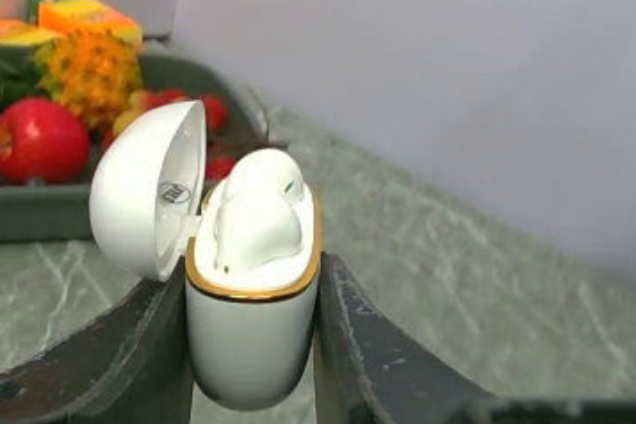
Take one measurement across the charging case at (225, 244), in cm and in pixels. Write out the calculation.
Actual span ~ 5.3 cm
Edges: (135, 119), (306, 356)
Span in pixels = sqrt((306 - 135)**2 + (356 - 119)**2) = 292 px
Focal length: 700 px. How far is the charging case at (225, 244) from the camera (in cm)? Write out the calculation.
Distance from the camera = focal length * actual span / span in pixels = 700 * 5.3 / 292 = 12.7 cm
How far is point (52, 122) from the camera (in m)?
0.572
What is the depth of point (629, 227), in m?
0.718
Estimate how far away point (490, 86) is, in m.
0.751
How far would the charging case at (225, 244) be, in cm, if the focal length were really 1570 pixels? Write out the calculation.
Distance from the camera = focal length * actual span / span in pixels = 1570 * 5.3 / 292 = 28.5 cm
